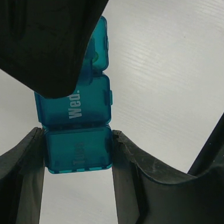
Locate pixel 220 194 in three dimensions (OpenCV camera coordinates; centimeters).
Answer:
(1.8, 1.4, 4.1)

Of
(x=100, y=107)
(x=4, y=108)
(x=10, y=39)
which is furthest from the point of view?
(x=4, y=108)

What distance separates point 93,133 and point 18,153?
0.145ft

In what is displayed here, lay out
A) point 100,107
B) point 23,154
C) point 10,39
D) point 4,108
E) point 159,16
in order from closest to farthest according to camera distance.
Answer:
point 10,39 < point 23,154 < point 100,107 < point 159,16 < point 4,108

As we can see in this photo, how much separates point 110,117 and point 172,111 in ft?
0.584

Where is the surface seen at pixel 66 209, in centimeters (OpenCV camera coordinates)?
(-6.4, 13.6, 31.9)

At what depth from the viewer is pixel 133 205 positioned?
86 millimetres

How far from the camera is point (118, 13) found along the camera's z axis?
25.9cm

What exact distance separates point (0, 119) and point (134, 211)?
0.255 metres

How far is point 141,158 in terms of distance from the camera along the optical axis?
9.6 cm

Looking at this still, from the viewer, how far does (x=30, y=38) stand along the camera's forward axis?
0.202 ft

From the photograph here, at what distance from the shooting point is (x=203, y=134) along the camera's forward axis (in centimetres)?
29.6

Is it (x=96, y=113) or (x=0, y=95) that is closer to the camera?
(x=96, y=113)

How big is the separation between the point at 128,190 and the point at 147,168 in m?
0.015

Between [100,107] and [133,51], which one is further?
[133,51]

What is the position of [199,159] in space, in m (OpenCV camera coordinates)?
(0.109, 0.060, 0.306)

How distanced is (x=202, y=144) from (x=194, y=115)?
0.128 feet

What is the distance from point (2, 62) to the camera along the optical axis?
0.062 meters

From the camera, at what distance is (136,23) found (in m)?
0.263

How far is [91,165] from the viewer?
0.134 metres

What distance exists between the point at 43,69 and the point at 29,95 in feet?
0.731

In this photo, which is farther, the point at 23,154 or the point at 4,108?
the point at 4,108

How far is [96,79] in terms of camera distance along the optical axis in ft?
0.378
